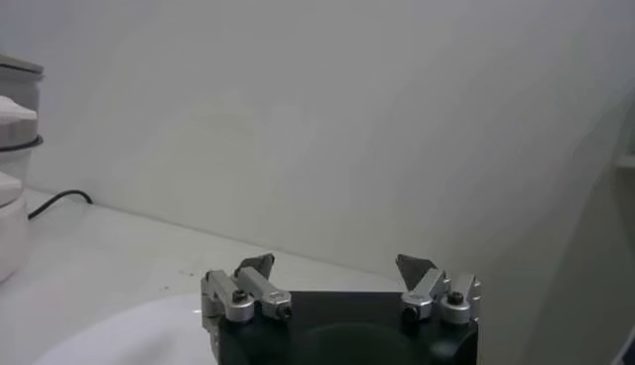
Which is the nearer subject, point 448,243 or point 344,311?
point 344,311

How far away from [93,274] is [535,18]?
688 mm

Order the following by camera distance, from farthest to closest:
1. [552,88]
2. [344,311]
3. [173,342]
[552,88] → [173,342] → [344,311]

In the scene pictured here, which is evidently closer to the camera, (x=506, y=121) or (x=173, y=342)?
(x=173, y=342)

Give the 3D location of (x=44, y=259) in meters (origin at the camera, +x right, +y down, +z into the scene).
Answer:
(-0.337, 0.089, 0.396)

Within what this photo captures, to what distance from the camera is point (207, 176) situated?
0.576 metres

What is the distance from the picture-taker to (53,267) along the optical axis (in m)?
0.384

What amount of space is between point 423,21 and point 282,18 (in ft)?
0.719

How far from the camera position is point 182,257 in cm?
47.7

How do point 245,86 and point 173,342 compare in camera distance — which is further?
point 245,86

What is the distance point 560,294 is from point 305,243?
431 mm

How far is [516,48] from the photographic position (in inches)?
19.21

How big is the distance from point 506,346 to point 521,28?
51.7cm

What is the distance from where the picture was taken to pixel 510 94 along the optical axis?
498 millimetres

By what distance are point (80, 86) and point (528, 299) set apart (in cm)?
86.6

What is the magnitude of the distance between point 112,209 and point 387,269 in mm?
506

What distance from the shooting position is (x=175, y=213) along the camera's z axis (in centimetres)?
59.4

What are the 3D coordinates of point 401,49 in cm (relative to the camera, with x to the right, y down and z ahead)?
(12.4, -21.2, 50.7)

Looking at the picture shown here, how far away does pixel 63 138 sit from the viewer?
60.6 centimetres

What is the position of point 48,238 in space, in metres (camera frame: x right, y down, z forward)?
(-0.375, 0.072, 0.447)

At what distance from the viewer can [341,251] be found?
56.9 centimetres

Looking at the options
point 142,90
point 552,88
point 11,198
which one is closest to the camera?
point 11,198

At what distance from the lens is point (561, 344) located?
551 millimetres
